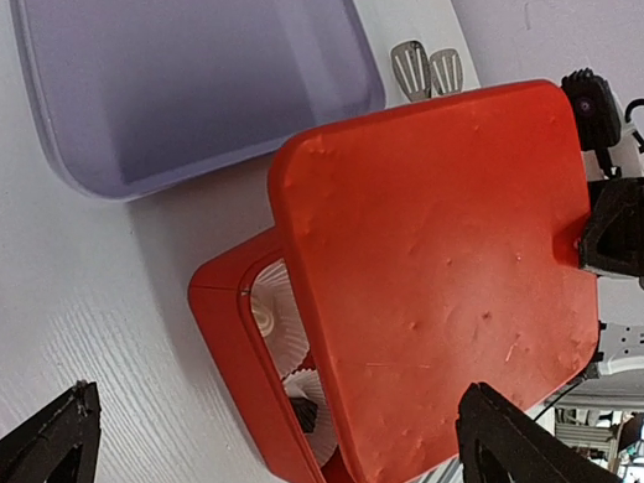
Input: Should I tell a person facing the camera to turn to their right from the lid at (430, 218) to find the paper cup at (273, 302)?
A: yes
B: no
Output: A
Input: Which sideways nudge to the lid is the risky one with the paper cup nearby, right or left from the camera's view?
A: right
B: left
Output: B
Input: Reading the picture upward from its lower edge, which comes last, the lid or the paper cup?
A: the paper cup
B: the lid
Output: B
